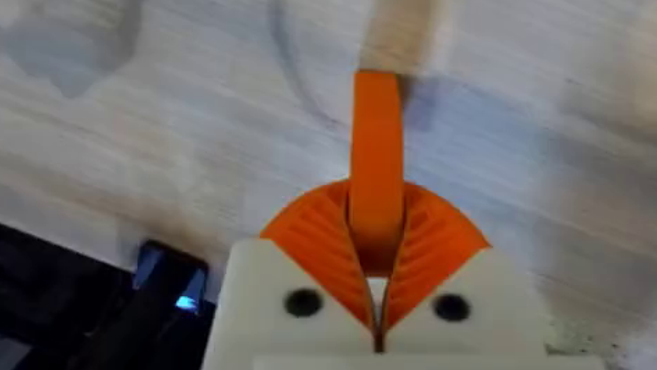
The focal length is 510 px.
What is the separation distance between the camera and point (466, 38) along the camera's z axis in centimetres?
21.0

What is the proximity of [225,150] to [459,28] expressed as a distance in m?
0.138

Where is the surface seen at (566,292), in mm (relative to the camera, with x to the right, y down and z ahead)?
(133, 61, 277)

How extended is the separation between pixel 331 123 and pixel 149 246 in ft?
0.523

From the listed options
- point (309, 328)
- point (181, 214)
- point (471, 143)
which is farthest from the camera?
point (181, 214)

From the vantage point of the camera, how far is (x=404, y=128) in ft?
0.795

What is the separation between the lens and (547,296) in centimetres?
28.3

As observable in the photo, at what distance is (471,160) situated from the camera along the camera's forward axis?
244 mm

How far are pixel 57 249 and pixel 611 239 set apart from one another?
1.173ft

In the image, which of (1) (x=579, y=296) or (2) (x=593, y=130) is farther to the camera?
(1) (x=579, y=296)

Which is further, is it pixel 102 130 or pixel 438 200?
pixel 102 130

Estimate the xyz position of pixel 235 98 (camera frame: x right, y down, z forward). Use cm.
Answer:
(-4.6, -4.3, 25.7)

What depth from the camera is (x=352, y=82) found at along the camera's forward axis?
23.6 cm

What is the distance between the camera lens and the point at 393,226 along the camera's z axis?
0.583ft

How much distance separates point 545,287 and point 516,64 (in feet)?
0.443

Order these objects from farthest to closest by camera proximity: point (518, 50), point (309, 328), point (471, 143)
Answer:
point (471, 143) → point (518, 50) → point (309, 328)

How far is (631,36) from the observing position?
0.193 m

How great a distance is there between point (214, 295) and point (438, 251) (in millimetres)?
226

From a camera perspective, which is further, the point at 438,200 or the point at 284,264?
the point at 438,200

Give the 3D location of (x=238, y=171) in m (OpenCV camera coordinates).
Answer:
(-0.049, -0.007, 0.285)

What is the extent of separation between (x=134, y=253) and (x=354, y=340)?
258 mm

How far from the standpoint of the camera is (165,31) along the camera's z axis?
0.245 metres

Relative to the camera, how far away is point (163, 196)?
0.311 m
